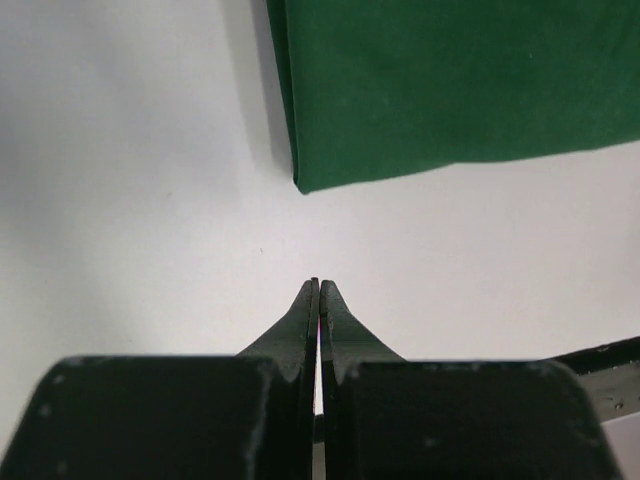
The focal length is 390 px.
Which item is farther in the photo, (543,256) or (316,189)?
(543,256)

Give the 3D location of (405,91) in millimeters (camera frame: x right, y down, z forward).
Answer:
(33, -62, 159)

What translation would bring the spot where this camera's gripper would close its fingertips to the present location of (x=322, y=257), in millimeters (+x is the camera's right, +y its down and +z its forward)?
(1, -9, 80)

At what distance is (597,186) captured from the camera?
0.828 ft

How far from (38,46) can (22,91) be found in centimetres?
1.9

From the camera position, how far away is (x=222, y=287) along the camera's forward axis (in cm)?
22.4

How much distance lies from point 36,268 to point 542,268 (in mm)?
318

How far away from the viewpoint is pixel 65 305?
205 millimetres

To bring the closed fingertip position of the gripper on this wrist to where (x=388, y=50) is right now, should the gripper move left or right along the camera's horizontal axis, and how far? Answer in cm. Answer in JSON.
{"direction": "right", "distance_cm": 2.7}

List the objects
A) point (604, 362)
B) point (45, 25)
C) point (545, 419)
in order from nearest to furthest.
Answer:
point (545, 419) < point (45, 25) < point (604, 362)

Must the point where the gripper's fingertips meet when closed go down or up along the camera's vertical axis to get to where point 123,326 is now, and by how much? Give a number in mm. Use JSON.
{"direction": "down", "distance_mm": 30}

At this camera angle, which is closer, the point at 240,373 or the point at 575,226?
the point at 240,373

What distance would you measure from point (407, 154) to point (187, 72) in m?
0.099

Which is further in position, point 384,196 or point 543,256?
point 543,256

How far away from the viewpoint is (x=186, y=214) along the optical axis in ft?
0.632

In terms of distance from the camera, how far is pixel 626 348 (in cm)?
39.6

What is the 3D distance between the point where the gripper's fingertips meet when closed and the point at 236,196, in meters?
0.073

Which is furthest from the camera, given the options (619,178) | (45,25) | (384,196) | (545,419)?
(619,178)

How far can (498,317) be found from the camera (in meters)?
0.309

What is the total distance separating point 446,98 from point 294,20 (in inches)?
2.73

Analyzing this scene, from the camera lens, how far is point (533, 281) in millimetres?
293

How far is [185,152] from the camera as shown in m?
0.175

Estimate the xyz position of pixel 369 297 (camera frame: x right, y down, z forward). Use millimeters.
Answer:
(30, 36, 259)

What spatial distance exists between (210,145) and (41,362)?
16.5cm

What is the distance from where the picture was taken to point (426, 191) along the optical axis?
221 mm

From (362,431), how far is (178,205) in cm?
17.7

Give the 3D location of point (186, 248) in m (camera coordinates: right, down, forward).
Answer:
(-0.071, 0.003, 0.204)
